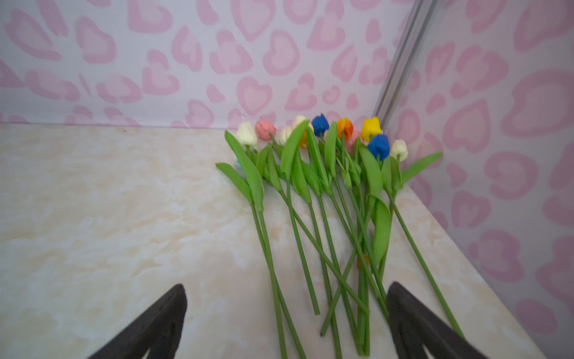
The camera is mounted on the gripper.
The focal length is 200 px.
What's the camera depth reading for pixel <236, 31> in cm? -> Around 35.0 centimetres
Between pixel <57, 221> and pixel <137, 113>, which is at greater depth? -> Pixel <137, 113>
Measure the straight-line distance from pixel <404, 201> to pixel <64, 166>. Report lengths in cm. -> Around 51.6 centimetres
